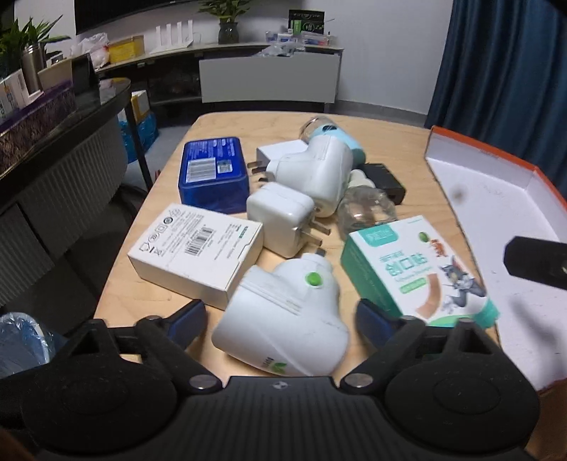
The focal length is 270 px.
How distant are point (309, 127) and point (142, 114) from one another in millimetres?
1120

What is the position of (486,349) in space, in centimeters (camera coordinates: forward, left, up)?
(6.8, -7.2, -3.8)

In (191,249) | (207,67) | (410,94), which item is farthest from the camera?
(410,94)

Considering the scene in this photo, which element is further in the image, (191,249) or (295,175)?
(295,175)

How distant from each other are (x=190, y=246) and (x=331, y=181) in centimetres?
10.9

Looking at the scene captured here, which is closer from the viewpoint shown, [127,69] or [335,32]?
[127,69]

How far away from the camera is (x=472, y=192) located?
264 mm

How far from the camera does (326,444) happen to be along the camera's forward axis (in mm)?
40

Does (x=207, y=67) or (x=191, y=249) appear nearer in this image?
(x=191, y=249)

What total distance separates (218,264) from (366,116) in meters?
1.657

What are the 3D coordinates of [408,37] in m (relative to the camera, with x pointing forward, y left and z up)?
(1.083, -0.754, 1.238)

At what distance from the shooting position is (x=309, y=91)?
1003 mm

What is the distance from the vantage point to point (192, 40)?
107.0cm

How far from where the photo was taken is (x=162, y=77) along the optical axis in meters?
1.021

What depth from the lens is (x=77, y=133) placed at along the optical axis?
0.269 metres

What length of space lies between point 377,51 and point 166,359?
1.742m

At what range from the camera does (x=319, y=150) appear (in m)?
0.191

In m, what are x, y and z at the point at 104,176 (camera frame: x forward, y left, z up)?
(0.426, 0.355, 0.133)

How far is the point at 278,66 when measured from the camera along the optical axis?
91.2 centimetres

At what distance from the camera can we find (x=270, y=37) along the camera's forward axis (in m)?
1.002

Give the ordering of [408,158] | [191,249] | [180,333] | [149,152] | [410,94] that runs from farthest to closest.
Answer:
1. [410,94]
2. [149,152]
3. [408,158]
4. [191,249]
5. [180,333]

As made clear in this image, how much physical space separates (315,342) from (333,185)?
0.123m

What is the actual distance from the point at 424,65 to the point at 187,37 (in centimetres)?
142.8
